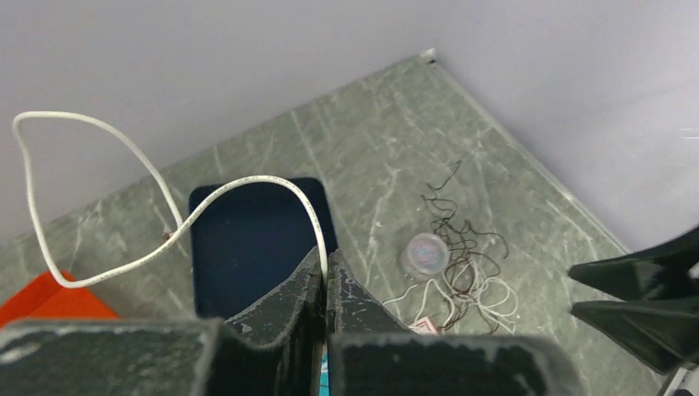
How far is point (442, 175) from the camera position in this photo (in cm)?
69.7

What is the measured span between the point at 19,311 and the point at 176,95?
30.7 cm

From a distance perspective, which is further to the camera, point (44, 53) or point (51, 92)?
point (51, 92)

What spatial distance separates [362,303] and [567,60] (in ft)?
2.424

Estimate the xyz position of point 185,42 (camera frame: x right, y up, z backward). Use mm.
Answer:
(-189, 179, -455)

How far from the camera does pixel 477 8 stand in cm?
75.6

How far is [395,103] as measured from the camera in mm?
758

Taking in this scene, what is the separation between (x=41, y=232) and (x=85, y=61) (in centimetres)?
22.3

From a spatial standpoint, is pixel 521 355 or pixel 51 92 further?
pixel 51 92

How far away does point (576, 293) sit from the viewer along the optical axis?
0.637 m

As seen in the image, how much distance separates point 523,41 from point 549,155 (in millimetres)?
224

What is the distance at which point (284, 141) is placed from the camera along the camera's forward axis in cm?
65.8

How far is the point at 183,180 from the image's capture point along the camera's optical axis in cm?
58.5

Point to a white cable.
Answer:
(322,243)

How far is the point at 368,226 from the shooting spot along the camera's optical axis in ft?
2.013

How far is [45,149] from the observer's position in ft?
1.431

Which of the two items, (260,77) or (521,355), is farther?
(260,77)

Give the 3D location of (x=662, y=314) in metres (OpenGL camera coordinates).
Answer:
(0.238, -0.089, -0.298)
